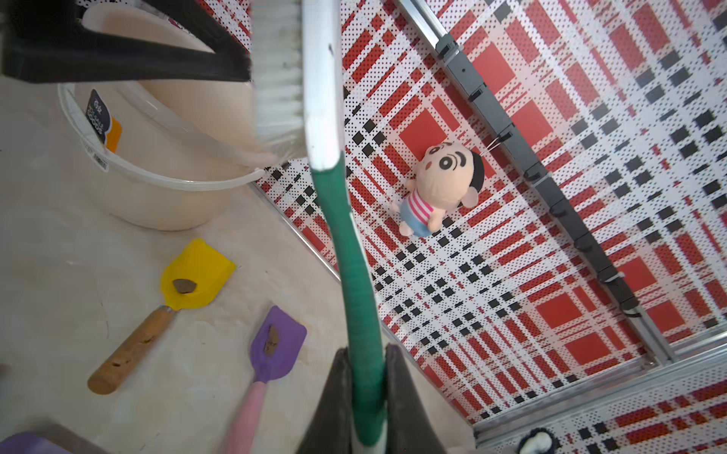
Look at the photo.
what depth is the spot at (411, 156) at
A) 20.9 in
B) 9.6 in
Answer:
A
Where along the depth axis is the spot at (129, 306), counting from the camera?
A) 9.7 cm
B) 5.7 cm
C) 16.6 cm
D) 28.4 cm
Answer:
D
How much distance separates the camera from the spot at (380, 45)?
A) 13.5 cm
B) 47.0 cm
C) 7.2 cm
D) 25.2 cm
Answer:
B
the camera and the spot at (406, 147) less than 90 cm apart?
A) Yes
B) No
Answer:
A
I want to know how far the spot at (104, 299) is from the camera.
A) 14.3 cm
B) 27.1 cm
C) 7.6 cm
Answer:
B
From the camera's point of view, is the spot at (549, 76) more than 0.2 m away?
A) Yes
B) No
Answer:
A
